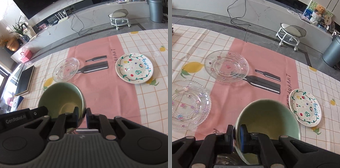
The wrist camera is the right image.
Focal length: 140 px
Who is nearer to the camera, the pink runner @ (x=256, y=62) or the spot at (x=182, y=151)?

The spot at (x=182, y=151), I think.

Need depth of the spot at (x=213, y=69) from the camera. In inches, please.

The camera is 16.7 inches from the spot at (x=213, y=69).

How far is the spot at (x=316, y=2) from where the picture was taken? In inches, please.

Estimated at 57.7 inches.

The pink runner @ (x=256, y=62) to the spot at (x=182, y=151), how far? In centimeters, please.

Roughly 47.2 centimeters.

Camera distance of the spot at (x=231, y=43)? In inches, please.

Approximately 21.4 inches.

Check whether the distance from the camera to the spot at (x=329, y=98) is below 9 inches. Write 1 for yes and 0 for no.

0

